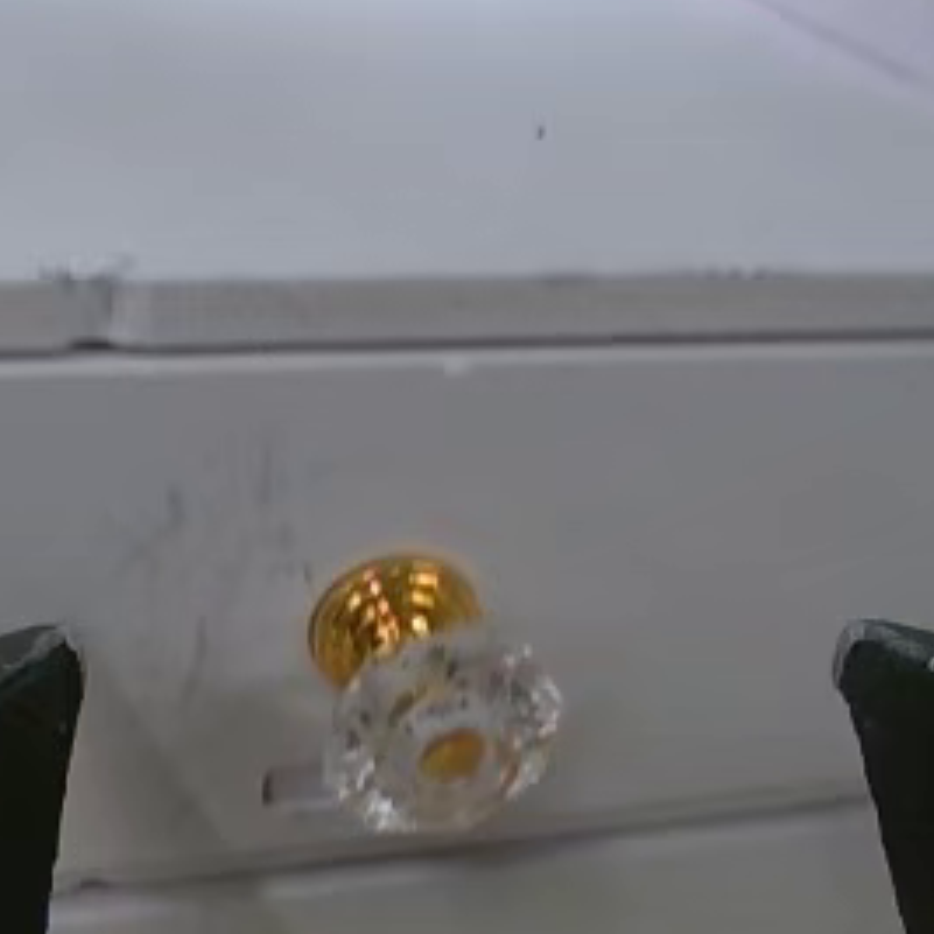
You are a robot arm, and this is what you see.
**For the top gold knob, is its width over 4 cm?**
No

